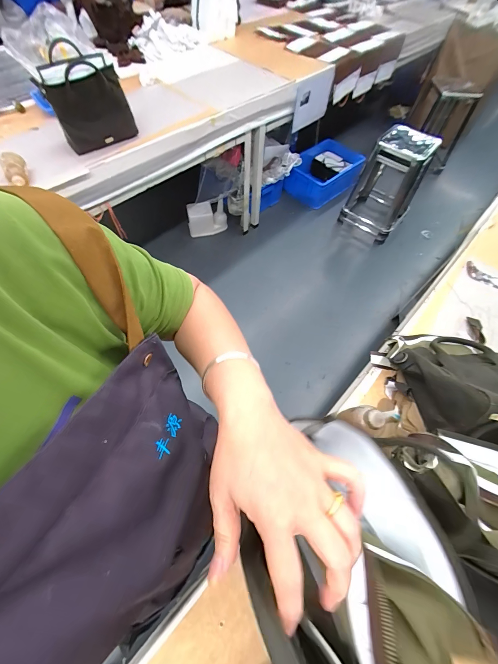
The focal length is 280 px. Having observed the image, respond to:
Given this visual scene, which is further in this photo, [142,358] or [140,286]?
[140,286]

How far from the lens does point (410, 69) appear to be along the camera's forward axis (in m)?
1.889

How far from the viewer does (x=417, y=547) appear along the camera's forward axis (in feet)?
0.940

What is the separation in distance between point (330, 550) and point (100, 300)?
0.781ft

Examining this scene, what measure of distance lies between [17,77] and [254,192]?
1.111 metres

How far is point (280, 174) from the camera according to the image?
1.749 metres

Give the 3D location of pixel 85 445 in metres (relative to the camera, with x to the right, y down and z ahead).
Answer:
(-0.106, 0.073, 0.180)

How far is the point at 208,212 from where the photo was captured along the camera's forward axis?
1734 millimetres

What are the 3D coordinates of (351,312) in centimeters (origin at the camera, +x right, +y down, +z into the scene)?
(60.7, -11.8, 164.2)

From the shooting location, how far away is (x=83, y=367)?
0.624 ft

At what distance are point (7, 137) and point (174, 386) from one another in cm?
134.2

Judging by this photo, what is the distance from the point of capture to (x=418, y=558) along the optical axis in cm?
28.4

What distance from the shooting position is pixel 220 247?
185.0cm

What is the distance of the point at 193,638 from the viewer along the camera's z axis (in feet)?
1.318

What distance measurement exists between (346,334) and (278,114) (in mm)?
1164

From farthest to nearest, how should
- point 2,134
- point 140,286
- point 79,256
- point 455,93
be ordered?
point 455,93, point 2,134, point 140,286, point 79,256

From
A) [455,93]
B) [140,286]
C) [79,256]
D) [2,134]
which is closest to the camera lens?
[79,256]

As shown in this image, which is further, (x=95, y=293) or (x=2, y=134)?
(x=2, y=134)

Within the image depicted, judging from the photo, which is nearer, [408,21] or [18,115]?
[18,115]

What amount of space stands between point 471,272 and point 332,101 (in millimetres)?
1232

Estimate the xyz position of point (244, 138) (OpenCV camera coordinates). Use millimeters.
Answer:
(-22, -889, 1274)

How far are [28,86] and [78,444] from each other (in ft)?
4.875

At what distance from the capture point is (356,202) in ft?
6.727
